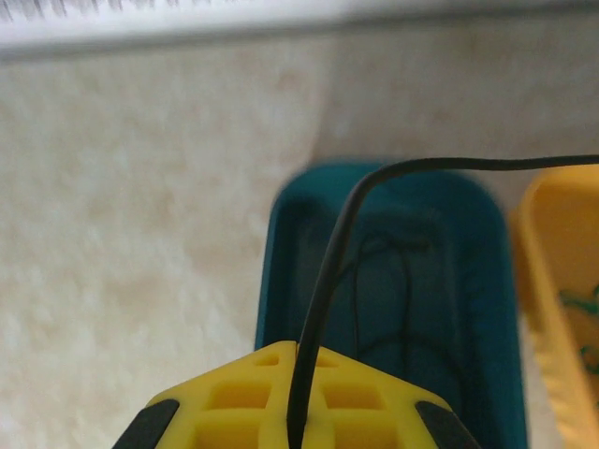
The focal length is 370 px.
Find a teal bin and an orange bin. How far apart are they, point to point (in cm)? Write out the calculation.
Teal bin: at (425, 280), depth: about 30.3 cm
Orange bin: at (556, 217), depth: about 30.9 cm
Difference across the image: about 12.6 cm
Depth difference = 30.9 - 30.3 = 0.6 cm
Total distance = sqrt(difference across the image^2 + depth difference^2) = sqrt(12.6^2 + 0.6^2) = 12.6 cm
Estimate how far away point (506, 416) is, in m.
0.22
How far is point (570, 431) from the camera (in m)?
0.24
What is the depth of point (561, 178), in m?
0.27
